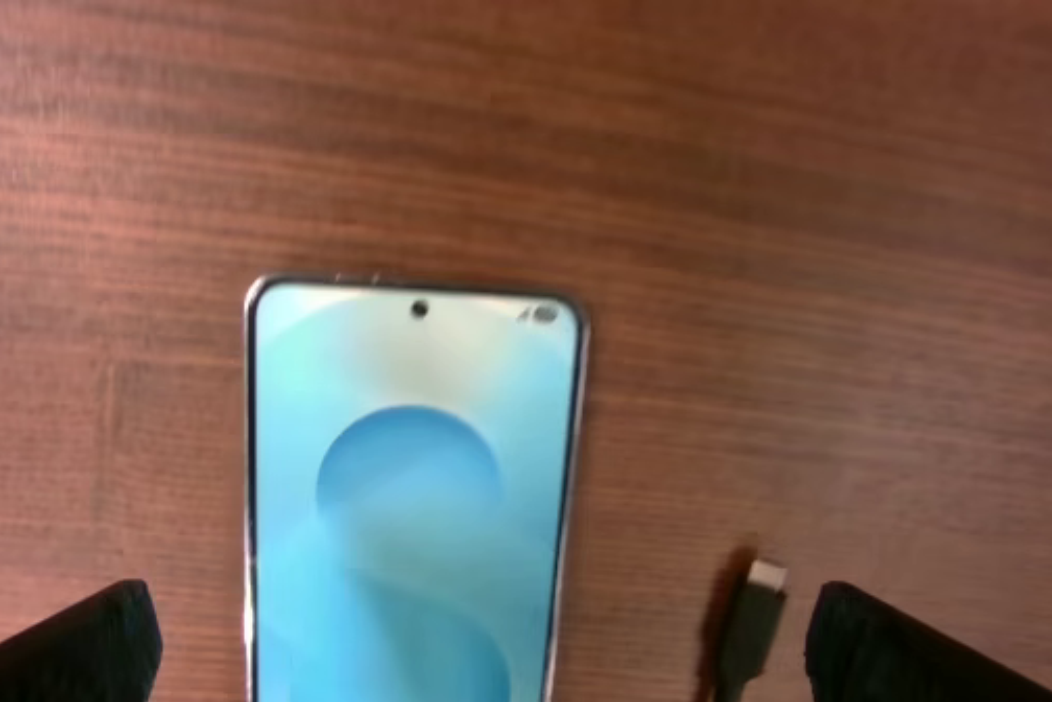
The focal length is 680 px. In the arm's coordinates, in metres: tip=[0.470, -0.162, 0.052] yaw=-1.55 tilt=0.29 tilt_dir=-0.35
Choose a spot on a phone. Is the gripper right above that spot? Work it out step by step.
Phone: at (418, 379)
Where the gripper would land: (461, 487)
Offset right in the picture ≈ -0.009 m
Offset up in the picture ≈ 0.024 m
Picture right, in the arm's axes = (cos(yaw), sin(yaw)) = (cos(-1.55), sin(-1.55)) = (0.021, -1.000)
Picture up, in the arm's axes = (-sin(yaw), cos(yaw)) = (1.000, 0.021)
Move = offset right × picture right + offset up × picture up = -0.009 × (0.021, -1.000) + 0.024 × (1.000, 0.021) = (0.024, 0.010) m
New position = tip + move = (0.470, -0.162) + (0.024, 0.010) = (0.494, -0.152) m
Length of the move = √(0.024² + 0.010²) = 0.026 m
Lined up (within 0.02 m)? 0.026 ≥ 0.02, so no
